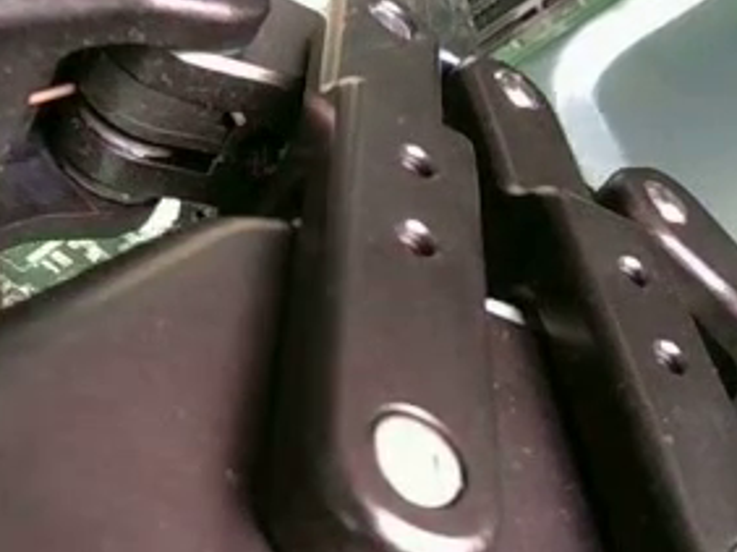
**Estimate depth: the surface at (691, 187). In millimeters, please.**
185 mm

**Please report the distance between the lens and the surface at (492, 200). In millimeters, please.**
114 mm

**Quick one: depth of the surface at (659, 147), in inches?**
7.6 in

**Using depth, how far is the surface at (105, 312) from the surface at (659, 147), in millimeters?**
138 mm

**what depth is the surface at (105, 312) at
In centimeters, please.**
7.8 cm

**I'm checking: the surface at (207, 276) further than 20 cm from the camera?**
nope

